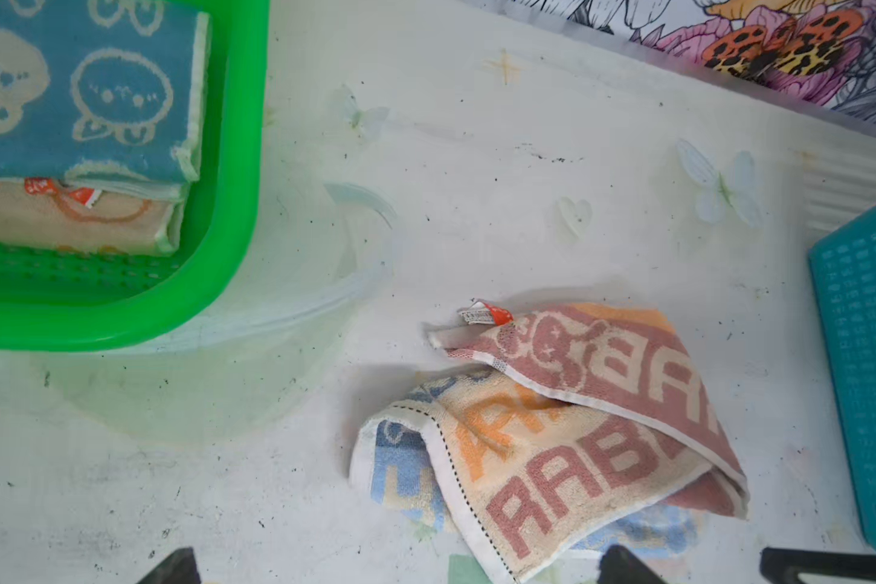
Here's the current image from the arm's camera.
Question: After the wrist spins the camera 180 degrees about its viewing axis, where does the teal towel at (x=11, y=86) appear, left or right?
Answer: right

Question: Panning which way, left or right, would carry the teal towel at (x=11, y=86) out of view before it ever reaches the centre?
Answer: right

